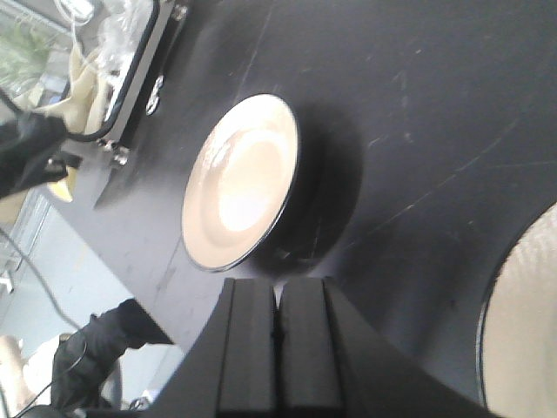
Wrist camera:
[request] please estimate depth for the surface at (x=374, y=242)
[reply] about 38.2 cm
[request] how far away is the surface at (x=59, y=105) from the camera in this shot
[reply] about 106.7 cm
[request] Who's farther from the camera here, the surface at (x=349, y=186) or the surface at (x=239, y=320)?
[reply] the surface at (x=349, y=186)
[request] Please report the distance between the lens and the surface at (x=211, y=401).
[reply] about 7.2 cm
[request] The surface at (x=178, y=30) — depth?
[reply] about 97.6 cm
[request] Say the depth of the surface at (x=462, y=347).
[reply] about 29.7 cm
